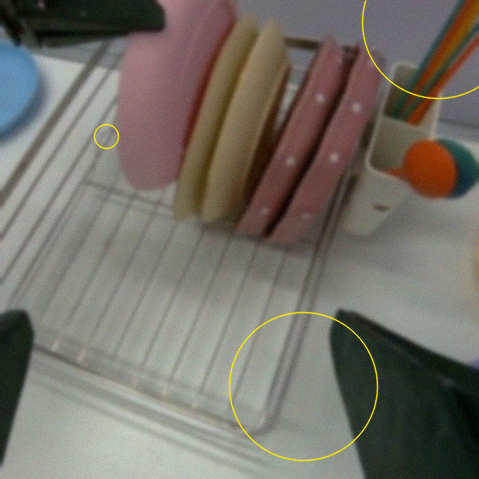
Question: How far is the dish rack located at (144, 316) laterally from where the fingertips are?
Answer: 35 millimetres to the left to line up with the dish rack located at (144, 316).

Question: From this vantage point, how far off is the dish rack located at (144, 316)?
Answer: I'd say 510 millimetres.

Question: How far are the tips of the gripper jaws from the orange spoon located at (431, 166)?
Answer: The fingertips are 257 millimetres from the orange spoon located at (431, 166).

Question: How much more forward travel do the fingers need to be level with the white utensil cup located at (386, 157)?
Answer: 262 millimetres.

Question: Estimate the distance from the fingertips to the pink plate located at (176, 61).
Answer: The fingertips are 231 millimetres from the pink plate located at (176, 61).

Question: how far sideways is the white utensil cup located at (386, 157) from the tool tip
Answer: Probably 178 millimetres to the right.

